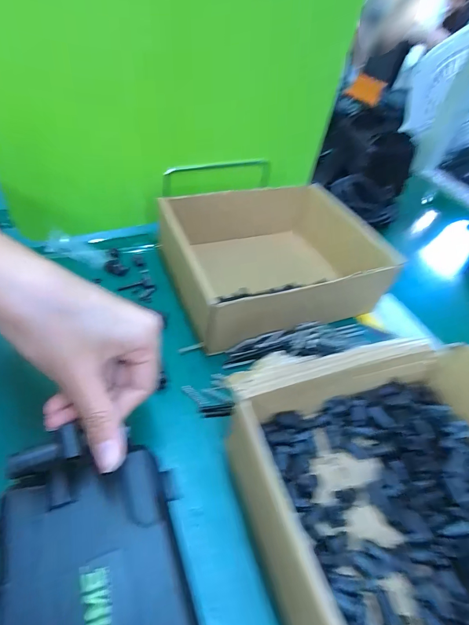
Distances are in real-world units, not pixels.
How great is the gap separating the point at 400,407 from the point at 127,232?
1.170 feet

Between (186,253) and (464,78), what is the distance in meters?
0.691

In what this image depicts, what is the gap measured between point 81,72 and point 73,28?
7.5 cm

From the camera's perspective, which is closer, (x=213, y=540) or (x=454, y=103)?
(x=213, y=540)

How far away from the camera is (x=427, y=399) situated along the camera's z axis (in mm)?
289

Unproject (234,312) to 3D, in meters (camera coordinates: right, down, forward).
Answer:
(0.000, 0.000, 0.276)

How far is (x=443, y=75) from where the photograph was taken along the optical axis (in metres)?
0.710

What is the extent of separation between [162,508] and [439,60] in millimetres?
953

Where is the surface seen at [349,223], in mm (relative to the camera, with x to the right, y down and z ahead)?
(133, -104, 389)

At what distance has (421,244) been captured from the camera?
3.125 ft

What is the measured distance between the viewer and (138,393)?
0.214 metres

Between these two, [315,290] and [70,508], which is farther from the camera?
[315,290]

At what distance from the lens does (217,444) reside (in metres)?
0.261

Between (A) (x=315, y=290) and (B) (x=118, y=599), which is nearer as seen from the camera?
(B) (x=118, y=599)

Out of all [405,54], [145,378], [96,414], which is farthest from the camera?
[405,54]

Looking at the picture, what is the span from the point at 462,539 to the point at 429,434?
6.8 cm

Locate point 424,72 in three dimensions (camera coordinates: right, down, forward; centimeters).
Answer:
(42.2, -53.4, 74.5)

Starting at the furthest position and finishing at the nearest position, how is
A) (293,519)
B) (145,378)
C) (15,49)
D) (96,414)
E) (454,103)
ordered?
(454,103)
(15,49)
(145,378)
(96,414)
(293,519)

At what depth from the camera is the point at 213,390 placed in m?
0.289

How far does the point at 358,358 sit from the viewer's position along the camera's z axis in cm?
26.2

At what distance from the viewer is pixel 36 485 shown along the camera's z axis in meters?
0.196

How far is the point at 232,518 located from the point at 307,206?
0.333 metres

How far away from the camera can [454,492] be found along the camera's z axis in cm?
23.9
